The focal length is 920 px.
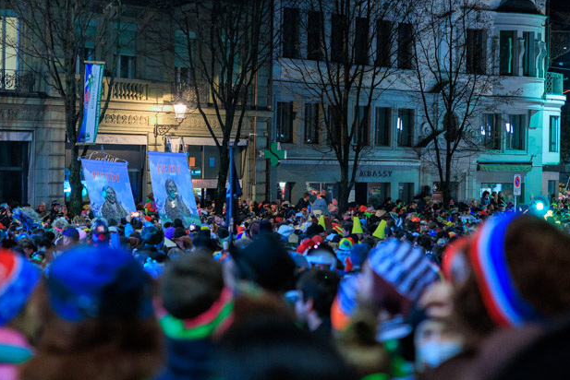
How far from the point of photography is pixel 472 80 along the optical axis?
4055 cm

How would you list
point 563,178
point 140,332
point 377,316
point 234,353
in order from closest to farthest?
point 234,353 → point 140,332 → point 377,316 → point 563,178

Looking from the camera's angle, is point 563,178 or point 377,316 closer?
point 377,316

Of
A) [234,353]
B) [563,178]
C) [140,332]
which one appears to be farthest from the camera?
[563,178]

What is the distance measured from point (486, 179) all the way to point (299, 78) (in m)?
12.0

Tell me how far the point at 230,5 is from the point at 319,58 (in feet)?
34.8

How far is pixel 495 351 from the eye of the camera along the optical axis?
196cm

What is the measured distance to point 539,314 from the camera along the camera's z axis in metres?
2.27

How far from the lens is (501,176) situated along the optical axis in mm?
45647

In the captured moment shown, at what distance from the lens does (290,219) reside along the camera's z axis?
66.6 ft

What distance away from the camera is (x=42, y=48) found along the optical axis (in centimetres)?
2859

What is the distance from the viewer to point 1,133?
28929mm

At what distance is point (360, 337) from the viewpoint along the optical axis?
329 centimetres

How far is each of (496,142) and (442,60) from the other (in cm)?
618

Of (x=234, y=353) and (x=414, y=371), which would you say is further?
(x=414, y=371)

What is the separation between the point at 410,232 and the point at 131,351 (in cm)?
1300

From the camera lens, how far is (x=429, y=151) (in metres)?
42.6

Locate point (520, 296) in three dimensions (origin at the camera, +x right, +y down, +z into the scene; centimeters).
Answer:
(58, 26, 227)

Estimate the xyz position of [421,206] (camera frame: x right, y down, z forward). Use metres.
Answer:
(4.04, 0.48, 27.20)

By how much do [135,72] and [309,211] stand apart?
40.6 feet

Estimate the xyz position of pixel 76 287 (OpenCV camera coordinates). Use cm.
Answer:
(-64, 30, 277)

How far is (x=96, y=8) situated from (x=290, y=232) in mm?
17870
